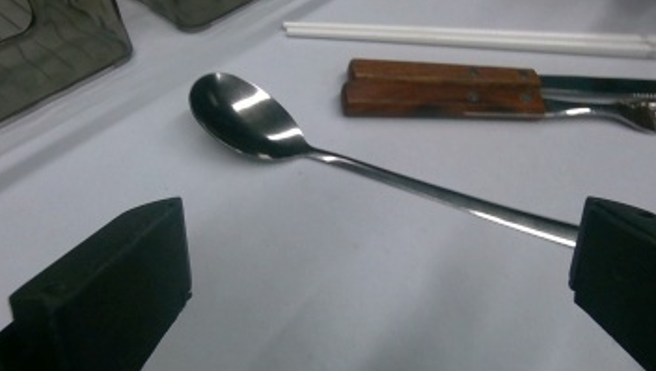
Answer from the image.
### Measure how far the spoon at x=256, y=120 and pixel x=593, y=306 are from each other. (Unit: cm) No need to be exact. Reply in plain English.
A straight line from the spoon at x=256, y=120 to pixel x=593, y=306 would be 13 centimeters long.

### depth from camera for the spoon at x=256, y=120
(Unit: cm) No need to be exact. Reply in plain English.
Seen from the camera, the spoon at x=256, y=120 lies at a depth of 17 centimeters.

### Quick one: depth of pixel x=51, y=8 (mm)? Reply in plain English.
The distance from the camera to pixel x=51, y=8 is 164 millimeters.

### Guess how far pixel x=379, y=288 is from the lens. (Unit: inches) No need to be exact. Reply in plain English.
The camera is separated from pixel x=379, y=288 by 6 inches.

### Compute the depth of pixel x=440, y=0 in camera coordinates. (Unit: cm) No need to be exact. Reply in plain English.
The estimated depth of pixel x=440, y=0 from the camera is 26 centimeters.

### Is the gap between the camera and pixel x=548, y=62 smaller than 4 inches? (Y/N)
N

